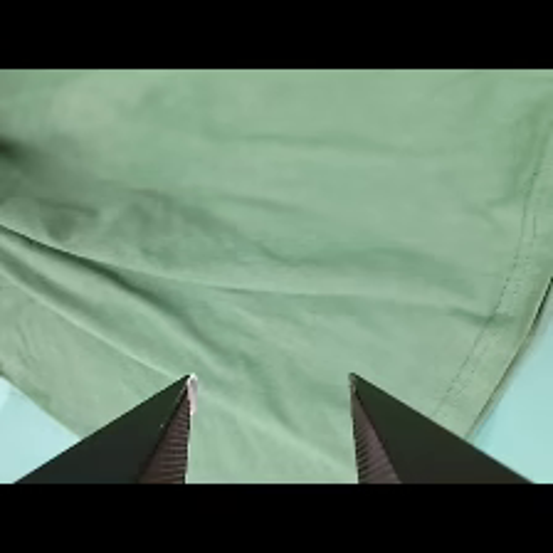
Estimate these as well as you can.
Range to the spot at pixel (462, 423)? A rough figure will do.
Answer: About 361 millimeters
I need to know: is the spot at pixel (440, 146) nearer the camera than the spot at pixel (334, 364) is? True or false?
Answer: True
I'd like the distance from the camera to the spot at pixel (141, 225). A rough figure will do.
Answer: About 395 millimeters
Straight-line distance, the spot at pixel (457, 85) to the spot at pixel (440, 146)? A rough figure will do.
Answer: About 33 millimeters
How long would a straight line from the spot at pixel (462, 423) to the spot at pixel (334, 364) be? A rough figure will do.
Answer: About 88 millimeters
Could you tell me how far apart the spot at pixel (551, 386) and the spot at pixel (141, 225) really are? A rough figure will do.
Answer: About 281 millimeters
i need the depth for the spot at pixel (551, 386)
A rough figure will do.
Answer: About 341 millimeters
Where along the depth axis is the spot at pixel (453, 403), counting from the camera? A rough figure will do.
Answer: About 360 millimeters
